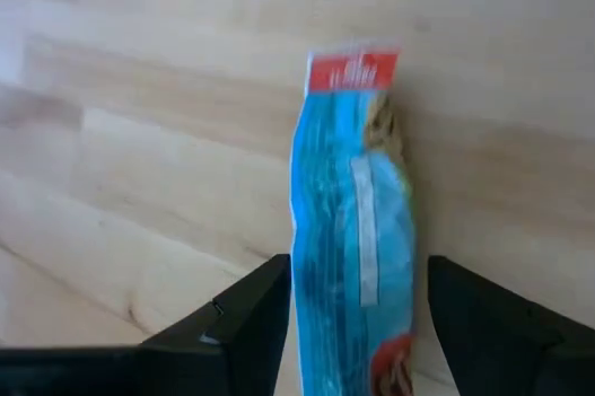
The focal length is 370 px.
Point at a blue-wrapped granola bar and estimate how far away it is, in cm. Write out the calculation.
Pixel: (350, 193)
Edges: (294, 230), (415, 227)
Apparent size = √((415 - 294)² + (230 - 227)²) = 121 px
Real size ≈ 3.4 cm
Distance from the camera = focal length · real size / apparent size = 370 · 3.4 / 121 = 10.4 cm
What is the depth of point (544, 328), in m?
0.063
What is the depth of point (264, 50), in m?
0.133
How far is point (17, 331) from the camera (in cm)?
19.0
